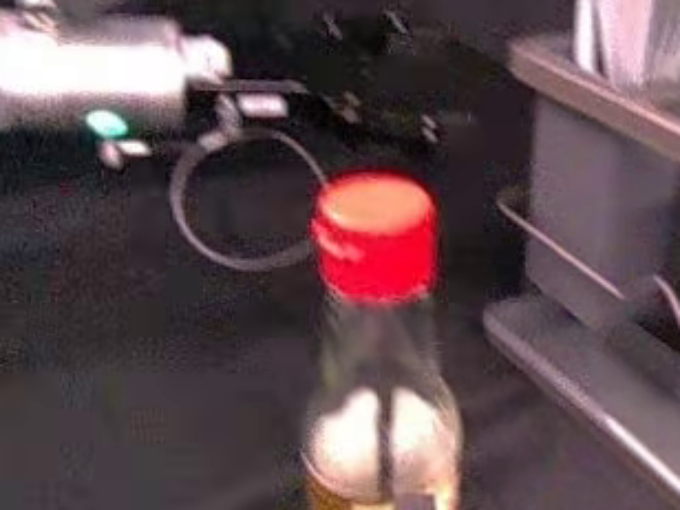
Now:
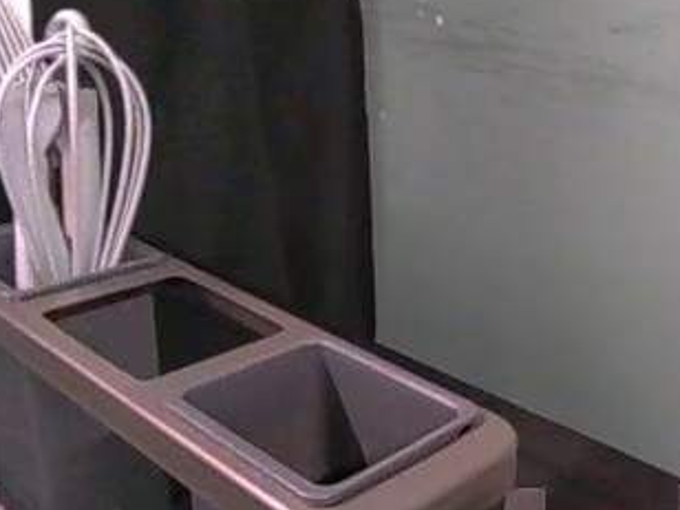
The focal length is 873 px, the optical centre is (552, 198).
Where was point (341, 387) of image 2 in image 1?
out of view
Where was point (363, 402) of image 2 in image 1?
out of view
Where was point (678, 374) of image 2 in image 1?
out of view
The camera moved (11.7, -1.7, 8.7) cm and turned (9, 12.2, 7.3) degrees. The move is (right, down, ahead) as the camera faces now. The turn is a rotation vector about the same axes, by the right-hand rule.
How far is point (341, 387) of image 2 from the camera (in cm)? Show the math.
Match in image 1: out of view, so can't triangulate
Depth by eye ≈ 24.5 cm
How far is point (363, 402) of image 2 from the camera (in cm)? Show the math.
Match in image 1: out of view, so can't triangulate
Depth by eye ≈ 24.0 cm
